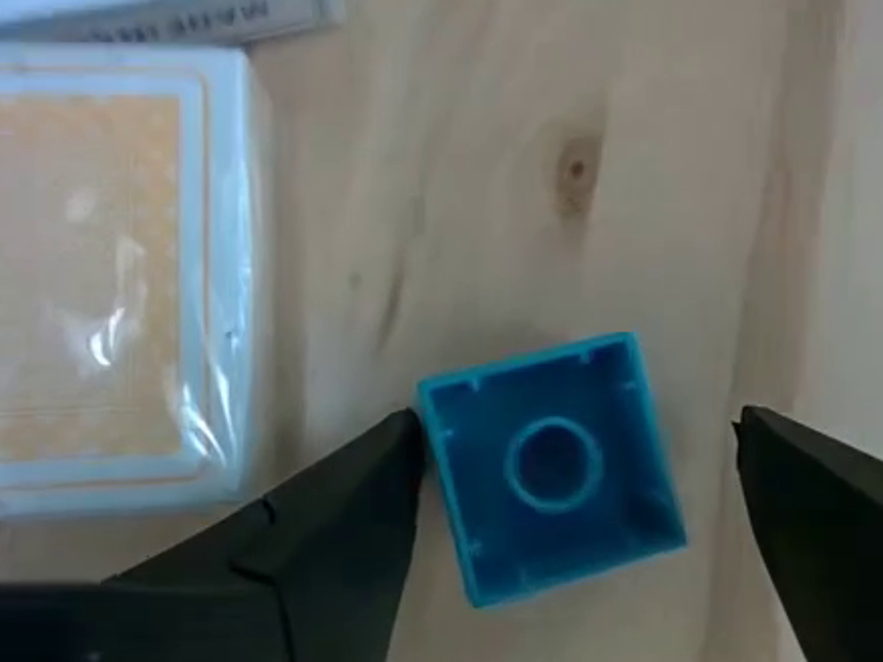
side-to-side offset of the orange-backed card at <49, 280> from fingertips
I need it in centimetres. left by 8.1 centimetres
